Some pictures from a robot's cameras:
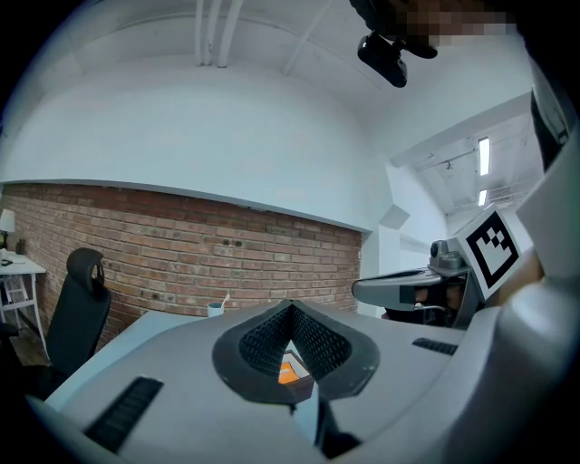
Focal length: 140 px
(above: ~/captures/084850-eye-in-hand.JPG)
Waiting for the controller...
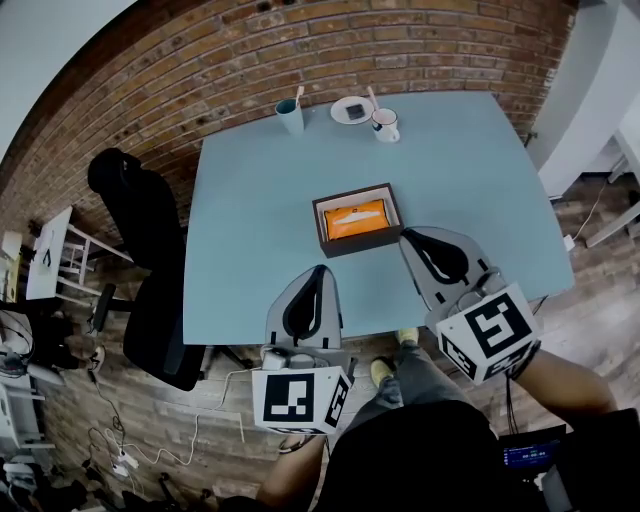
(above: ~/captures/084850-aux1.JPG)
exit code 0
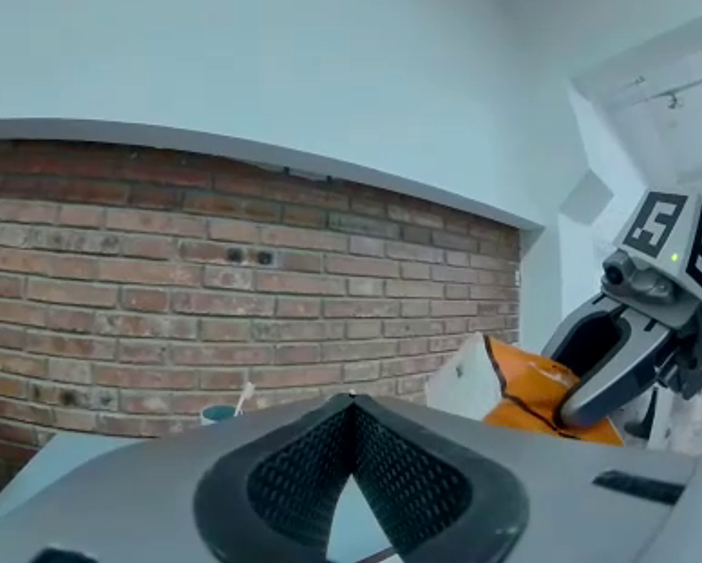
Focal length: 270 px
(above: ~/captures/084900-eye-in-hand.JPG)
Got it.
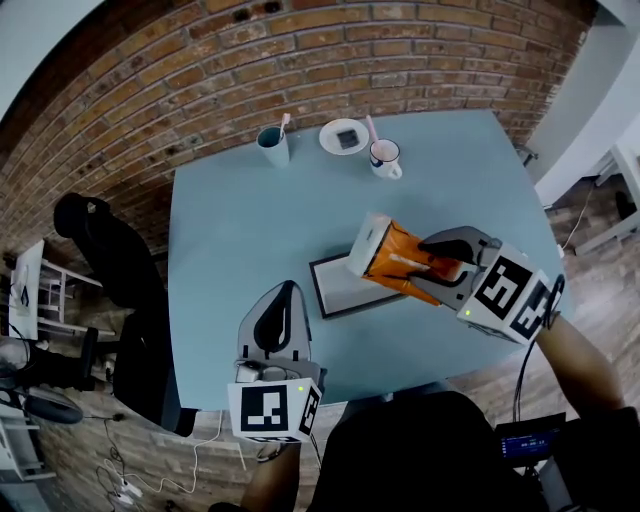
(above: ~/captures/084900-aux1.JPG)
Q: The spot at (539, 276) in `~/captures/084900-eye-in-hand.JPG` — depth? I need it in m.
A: 1.027
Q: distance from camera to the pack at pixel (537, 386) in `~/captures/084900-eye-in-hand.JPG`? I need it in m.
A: 0.151
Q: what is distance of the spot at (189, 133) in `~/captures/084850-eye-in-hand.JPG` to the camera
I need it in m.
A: 0.590
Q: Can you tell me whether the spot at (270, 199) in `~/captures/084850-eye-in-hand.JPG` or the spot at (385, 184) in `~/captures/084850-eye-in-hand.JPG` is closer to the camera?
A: spot at (270, 199) in `~/captures/084850-eye-in-hand.JPG`
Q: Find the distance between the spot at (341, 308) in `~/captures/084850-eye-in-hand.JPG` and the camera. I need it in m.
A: 1.027
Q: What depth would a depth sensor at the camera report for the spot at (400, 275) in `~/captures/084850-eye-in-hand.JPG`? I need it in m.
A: 0.152
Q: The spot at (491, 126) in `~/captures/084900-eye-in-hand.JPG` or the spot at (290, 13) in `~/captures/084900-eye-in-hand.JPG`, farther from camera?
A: spot at (491, 126) in `~/captures/084900-eye-in-hand.JPG`
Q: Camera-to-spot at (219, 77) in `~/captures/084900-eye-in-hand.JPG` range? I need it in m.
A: 0.461
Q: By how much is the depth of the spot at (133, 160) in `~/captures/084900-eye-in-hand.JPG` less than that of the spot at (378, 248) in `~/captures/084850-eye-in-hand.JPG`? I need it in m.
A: 0.556
